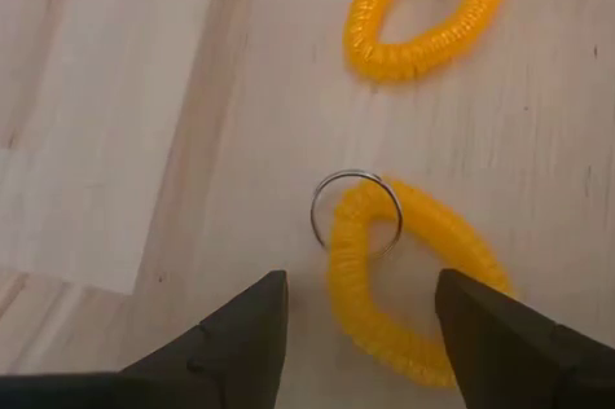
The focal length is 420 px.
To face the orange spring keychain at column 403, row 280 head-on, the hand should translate 0.7 cm to the right and 0.8 cm up.
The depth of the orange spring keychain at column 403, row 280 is 9.8 cm.
